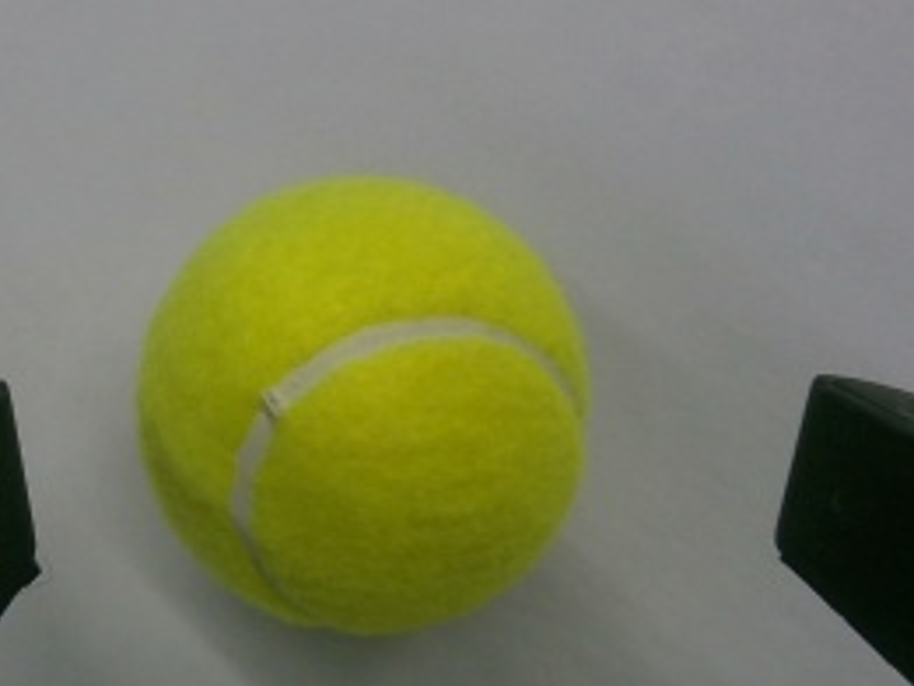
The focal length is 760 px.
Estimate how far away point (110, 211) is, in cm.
17.1
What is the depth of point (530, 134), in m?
0.175
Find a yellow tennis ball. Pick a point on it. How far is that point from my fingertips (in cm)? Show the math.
Where the fingertips would meet: pixel (409, 463), depth ≈ 11.2 cm
Yellow tennis ball: pixel (362, 376), depth ≈ 8.7 cm
Ahead = object depth - fingertip depth = 8.7 - 11.2 = -2.5 cm
Right of the fingertips ≈ -0.7 cm
Down from the fingertips ≈ -1.1 cm
Straight-line distance = √(ahead² + right² + down²) = √((-2.5)² + (-0.7)² + (-1.1)²) = 2.8 cm
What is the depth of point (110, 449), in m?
0.151
